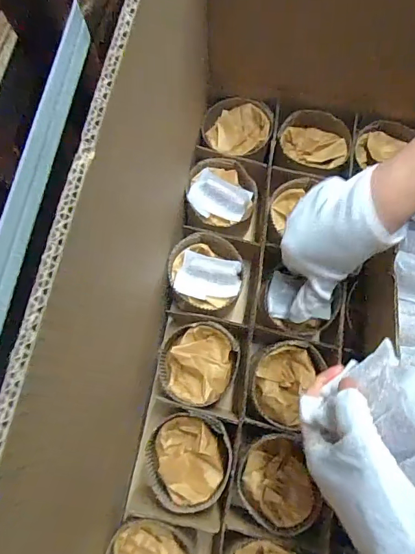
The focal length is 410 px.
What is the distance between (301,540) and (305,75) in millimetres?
492

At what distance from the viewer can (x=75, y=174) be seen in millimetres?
186

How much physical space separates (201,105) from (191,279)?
0.213 metres

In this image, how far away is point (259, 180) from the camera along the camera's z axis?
490 millimetres

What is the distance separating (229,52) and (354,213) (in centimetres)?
26.0

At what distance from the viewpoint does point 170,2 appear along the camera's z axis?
40.6 centimetres

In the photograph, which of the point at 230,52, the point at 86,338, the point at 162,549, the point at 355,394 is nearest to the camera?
the point at 355,394

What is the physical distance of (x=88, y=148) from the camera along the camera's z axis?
0.628 feet

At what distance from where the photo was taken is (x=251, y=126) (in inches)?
20.57

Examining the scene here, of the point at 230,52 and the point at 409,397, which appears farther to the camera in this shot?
the point at 230,52

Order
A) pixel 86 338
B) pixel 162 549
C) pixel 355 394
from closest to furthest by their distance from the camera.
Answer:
pixel 355 394, pixel 162 549, pixel 86 338

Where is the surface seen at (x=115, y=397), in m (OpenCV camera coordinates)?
(-0.113, 0.149, 0.504)

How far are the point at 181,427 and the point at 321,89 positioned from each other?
419mm

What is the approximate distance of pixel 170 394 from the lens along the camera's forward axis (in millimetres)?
423

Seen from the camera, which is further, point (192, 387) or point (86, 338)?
point (86, 338)

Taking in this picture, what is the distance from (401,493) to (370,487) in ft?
0.057

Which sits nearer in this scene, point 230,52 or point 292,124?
point 230,52

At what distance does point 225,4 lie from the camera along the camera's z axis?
16.22 inches

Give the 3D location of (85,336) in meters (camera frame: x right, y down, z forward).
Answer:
(-0.151, 0.074, 0.507)

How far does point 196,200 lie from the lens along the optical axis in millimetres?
481

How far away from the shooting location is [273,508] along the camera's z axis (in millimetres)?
399

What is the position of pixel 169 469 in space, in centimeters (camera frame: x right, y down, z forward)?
(-3.8, 19.4, 41.1)

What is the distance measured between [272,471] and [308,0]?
47.3 centimetres
